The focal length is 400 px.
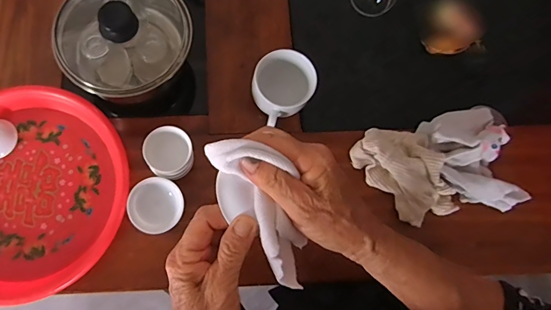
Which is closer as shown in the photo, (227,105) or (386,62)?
(227,105)

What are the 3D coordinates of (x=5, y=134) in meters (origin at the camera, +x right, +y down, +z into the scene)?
(-0.342, -0.025, 0.458)

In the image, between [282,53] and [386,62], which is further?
[386,62]

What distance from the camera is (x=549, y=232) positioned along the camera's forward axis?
1.828ft

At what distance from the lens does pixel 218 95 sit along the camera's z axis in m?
0.532

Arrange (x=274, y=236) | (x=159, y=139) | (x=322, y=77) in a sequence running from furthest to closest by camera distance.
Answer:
(x=322, y=77) → (x=159, y=139) → (x=274, y=236)

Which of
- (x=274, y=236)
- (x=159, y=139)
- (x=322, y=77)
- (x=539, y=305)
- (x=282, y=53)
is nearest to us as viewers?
(x=274, y=236)

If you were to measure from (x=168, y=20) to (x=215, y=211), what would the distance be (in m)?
0.316

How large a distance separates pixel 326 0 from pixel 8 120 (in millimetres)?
478

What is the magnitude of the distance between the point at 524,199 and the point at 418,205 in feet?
0.421

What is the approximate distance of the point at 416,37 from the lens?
0.593 meters

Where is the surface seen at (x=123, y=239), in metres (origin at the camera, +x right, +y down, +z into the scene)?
(-0.186, 0.103, 0.470)

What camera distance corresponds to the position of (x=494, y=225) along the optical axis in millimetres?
550

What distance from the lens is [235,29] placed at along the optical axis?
56.0 cm

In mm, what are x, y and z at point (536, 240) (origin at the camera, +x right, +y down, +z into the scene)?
(314, 102, 553)

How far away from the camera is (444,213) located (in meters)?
0.543

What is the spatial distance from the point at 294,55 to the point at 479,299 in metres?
0.305

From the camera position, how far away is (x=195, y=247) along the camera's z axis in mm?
294

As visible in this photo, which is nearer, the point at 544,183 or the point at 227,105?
the point at 227,105

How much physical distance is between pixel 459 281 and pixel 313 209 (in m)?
0.128

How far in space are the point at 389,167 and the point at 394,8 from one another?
24.6 centimetres

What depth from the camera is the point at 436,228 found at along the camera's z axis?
21.45 inches

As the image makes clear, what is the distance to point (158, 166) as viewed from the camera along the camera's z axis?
17.16 inches
